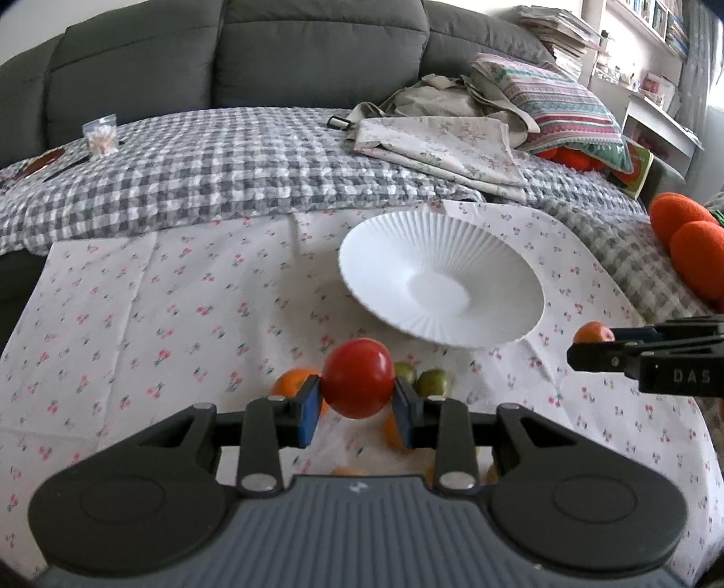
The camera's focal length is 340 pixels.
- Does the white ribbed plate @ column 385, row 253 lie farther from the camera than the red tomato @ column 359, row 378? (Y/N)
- Y
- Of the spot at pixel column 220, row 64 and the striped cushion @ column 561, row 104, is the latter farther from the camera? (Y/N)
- N
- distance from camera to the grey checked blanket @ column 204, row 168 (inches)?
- 16.3 in
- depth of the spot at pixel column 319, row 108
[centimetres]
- 76.9 cm
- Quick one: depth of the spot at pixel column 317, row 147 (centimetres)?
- 49.5 cm
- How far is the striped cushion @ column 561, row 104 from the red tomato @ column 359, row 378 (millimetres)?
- 798 mm
